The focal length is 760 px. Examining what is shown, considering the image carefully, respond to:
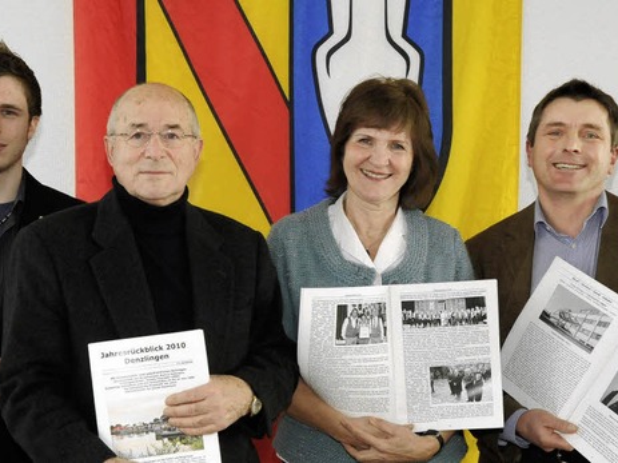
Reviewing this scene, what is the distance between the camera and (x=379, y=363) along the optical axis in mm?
2168

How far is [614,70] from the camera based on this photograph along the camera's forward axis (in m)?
3.69

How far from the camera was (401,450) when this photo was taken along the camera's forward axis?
2.19 meters

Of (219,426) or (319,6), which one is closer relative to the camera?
(219,426)

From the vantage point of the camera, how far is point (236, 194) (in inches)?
136

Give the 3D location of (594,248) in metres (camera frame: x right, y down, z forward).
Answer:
(0.93, 0.06, 2.50)

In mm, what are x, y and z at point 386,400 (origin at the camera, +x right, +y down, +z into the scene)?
(222, 487, 2187)

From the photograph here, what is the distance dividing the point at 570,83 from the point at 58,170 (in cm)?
229

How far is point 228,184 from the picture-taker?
3.45 metres

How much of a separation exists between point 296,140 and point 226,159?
13.2 inches

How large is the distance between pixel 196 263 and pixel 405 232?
30.2 inches

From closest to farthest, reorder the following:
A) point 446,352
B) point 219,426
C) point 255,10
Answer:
point 219,426 < point 446,352 < point 255,10

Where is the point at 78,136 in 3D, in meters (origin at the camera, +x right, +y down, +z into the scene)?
(-1.04, -0.43, 3.35)

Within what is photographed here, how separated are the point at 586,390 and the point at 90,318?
1430 mm

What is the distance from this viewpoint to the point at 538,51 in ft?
12.1

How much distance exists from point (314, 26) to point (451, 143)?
824mm

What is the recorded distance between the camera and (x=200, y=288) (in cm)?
194

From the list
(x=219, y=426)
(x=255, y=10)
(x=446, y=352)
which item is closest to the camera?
(x=219, y=426)

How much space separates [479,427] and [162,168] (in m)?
1.17

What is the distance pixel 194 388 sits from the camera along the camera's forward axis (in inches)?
70.9

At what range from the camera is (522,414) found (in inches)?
92.4

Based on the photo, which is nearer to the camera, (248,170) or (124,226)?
(124,226)

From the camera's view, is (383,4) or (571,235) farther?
(383,4)
